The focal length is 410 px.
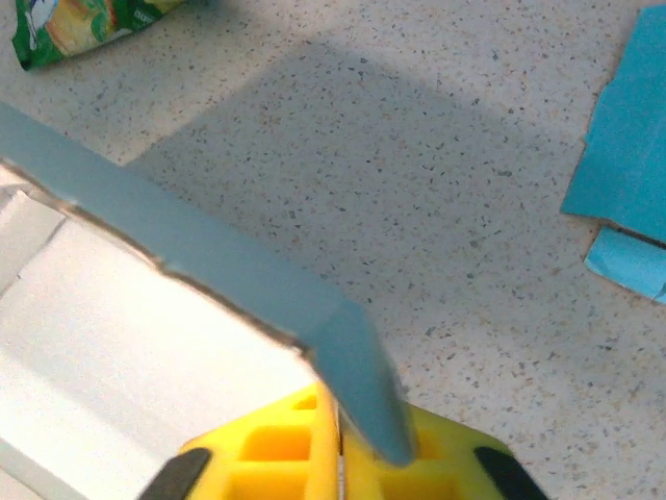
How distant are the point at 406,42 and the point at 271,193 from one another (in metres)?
0.125

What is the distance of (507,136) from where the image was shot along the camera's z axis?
0.229 meters

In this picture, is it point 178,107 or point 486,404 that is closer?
point 486,404

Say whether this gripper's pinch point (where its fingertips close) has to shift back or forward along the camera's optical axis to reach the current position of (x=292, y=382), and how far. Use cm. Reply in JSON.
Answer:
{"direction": "forward", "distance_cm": 11.9}

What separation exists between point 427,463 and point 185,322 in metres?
0.191

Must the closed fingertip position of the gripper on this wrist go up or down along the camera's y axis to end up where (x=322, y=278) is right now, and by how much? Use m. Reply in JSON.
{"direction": "up", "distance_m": 0.022}

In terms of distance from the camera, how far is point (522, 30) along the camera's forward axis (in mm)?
242

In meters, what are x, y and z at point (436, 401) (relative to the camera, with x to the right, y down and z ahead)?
(0.051, 0.074, 0.203)

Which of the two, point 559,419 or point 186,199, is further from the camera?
point 186,199

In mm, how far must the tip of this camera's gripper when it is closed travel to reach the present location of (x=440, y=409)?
128

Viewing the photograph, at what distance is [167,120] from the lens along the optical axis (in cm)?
25.3

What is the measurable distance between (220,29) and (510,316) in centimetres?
24.9

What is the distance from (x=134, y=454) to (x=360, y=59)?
25.6 centimetres

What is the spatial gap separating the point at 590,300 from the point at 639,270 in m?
0.027

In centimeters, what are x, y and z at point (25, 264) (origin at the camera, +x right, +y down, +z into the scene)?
(-18.2, 0.6, 23.7)

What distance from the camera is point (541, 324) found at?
20.6 cm

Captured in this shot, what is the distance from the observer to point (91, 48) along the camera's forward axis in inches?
10.22

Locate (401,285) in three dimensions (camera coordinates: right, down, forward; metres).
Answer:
(0.035, 0.017, 0.217)

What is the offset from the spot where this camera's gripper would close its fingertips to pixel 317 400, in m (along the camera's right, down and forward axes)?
(-0.005, -0.005, -0.011)

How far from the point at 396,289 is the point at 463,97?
0.119 m

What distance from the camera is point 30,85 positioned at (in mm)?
268

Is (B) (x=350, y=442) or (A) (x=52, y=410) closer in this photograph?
(B) (x=350, y=442)

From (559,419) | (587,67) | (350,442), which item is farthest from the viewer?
(587,67)

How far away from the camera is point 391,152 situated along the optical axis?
23.4 cm

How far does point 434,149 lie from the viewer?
0.232 m

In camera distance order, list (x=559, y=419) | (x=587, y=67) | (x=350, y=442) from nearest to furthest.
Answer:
(x=350, y=442)
(x=559, y=419)
(x=587, y=67)

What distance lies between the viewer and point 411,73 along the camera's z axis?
0.243 metres
